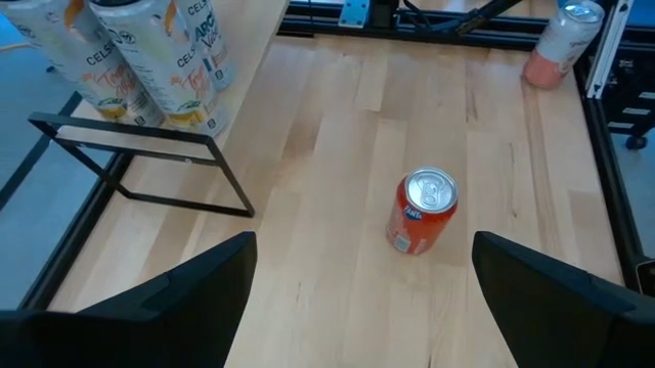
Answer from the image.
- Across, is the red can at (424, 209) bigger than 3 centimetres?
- yes
